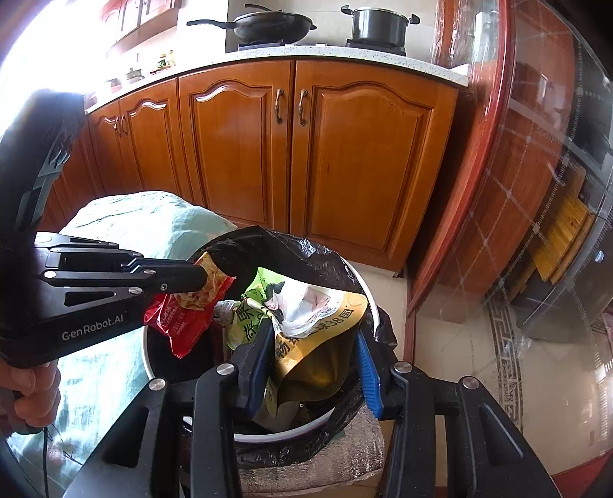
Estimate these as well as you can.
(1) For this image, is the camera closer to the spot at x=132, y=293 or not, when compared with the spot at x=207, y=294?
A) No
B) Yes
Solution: B
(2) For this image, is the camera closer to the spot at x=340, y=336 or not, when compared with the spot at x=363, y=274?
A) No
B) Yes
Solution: B
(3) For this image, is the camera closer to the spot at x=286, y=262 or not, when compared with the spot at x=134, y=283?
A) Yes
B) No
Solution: B
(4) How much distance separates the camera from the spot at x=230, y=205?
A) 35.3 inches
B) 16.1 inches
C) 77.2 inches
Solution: A
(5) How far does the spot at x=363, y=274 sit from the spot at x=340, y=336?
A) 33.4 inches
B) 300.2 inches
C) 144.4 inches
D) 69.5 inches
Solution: A
